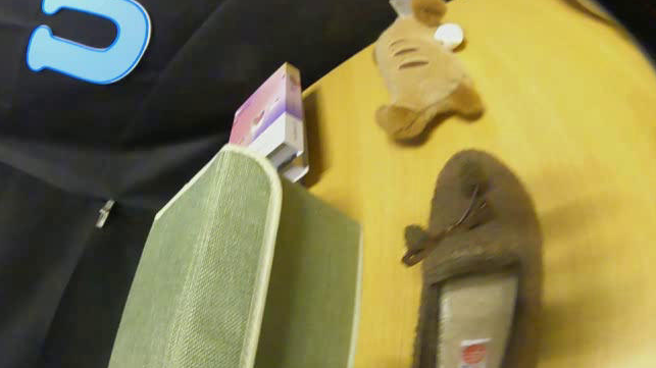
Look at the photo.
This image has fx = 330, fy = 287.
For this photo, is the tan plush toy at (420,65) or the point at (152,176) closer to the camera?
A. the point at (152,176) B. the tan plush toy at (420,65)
B
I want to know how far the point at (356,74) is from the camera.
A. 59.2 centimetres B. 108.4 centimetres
A
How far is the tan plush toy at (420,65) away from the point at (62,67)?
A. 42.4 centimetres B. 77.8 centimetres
B
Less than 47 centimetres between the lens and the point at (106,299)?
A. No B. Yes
A
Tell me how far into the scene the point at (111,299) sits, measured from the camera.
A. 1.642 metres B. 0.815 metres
B
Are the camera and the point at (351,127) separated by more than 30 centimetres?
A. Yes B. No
A
